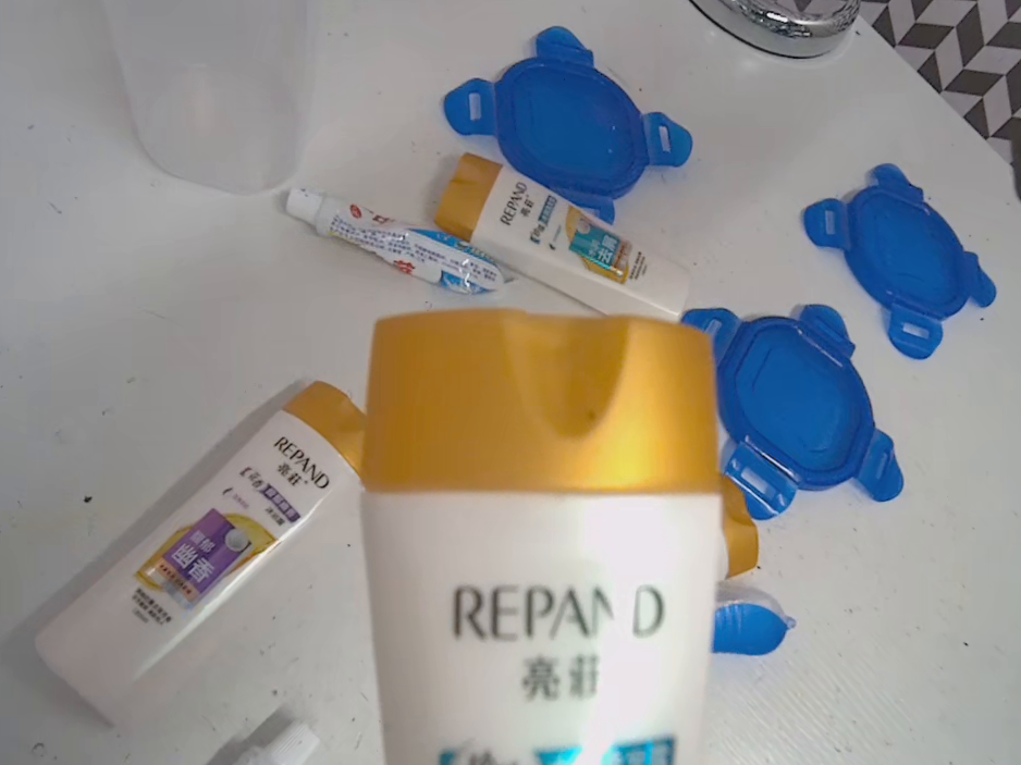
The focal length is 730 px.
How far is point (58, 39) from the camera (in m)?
0.32
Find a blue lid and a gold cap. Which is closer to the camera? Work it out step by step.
Blue lid: at (906, 256), depth ≈ 42.7 cm
Gold cap: at (478, 174), depth ≈ 33.1 cm
Depths: 33.1 < 42.7
Closer to the camera: gold cap
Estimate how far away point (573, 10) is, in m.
0.44
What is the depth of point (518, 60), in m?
0.41
